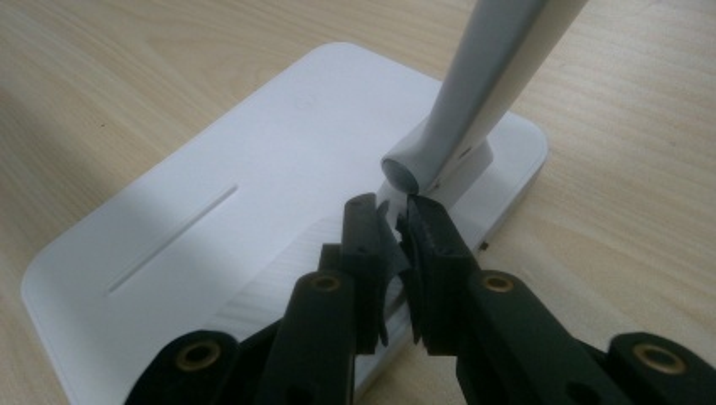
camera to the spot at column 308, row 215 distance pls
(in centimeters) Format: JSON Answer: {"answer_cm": 13}
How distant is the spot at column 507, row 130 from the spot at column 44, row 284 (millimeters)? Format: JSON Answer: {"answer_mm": 180}
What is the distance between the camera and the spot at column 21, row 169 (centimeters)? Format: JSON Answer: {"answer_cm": 18}
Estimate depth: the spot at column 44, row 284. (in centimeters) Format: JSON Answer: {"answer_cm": 13}
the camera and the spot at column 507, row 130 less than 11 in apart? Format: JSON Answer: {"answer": true}
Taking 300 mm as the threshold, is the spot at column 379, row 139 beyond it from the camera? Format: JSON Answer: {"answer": false}
